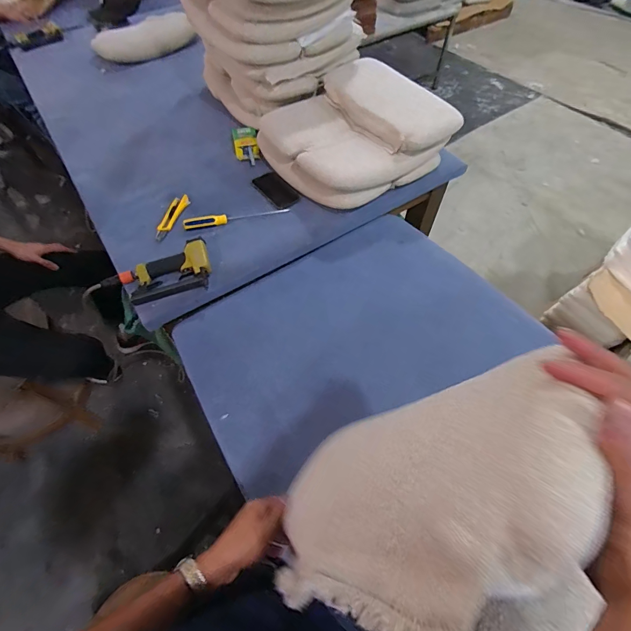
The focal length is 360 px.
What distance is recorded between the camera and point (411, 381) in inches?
30.52

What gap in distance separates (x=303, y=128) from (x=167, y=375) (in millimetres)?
1187

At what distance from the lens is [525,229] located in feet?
5.937

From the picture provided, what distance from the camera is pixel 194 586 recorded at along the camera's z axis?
1.349ft

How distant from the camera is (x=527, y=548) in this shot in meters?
0.199

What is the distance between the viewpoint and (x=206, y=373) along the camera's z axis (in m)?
0.804

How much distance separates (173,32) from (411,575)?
73.99 inches

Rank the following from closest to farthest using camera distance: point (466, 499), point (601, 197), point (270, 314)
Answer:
point (466, 499) < point (270, 314) < point (601, 197)

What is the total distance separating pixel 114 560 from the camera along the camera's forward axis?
49.83 inches

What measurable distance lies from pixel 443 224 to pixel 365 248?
128.7 cm

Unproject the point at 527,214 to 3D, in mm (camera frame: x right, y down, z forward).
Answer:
(1285, -611, 2155)

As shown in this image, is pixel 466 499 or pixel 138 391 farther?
pixel 138 391

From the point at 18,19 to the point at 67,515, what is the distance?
2054 millimetres

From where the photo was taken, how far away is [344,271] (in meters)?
0.925

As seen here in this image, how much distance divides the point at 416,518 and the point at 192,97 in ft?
5.076

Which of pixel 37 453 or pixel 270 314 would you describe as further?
pixel 37 453

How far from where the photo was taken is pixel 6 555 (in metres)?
1.308

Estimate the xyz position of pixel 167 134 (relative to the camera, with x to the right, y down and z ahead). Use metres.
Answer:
(-0.524, -0.643, 1.264)

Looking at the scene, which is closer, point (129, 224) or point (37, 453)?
point (129, 224)

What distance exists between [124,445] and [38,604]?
0.540m

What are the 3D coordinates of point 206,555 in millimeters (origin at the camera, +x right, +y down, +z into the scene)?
(-134, 294, 435)

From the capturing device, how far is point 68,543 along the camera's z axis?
1.322 m

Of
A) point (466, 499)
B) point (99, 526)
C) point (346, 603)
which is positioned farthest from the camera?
point (99, 526)
